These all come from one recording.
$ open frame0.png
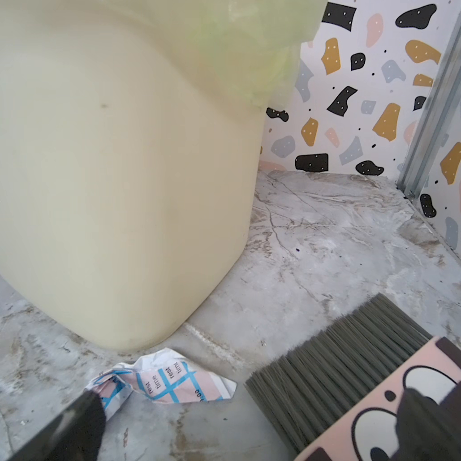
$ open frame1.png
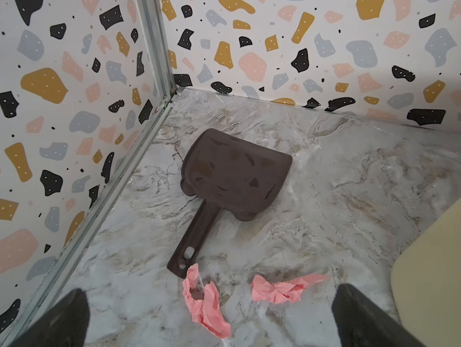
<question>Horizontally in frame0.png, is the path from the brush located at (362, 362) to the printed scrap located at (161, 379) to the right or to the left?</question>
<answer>Left.</answer>
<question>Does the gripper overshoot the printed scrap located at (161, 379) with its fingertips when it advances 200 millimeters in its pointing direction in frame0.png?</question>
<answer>Yes.</answer>
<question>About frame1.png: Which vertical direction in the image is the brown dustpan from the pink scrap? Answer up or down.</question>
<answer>Up.</answer>
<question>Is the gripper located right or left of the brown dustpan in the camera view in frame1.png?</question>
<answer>Left.</answer>
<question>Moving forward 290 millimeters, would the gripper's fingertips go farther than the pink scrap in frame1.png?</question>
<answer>Yes.</answer>
